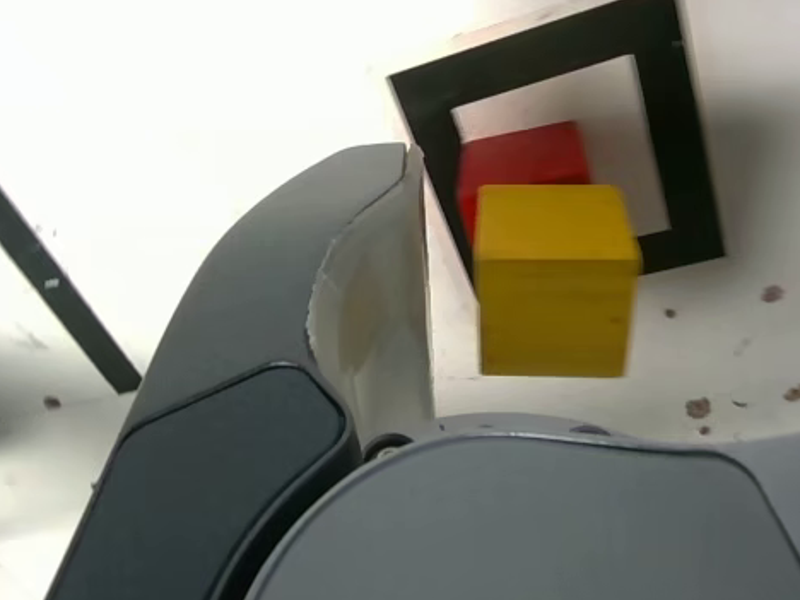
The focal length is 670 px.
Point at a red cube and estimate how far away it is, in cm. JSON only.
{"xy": [546, 152], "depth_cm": 21.6}
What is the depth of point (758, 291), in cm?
25.8
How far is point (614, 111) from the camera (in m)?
0.23
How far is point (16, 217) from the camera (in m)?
0.28
